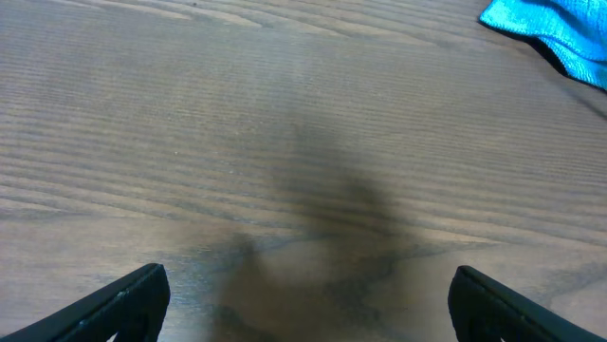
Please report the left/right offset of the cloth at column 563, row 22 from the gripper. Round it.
Right 24cm.
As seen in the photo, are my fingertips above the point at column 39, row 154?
No.
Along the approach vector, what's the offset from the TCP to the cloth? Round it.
24cm.
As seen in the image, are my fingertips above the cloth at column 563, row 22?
No.
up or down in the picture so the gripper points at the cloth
Up.
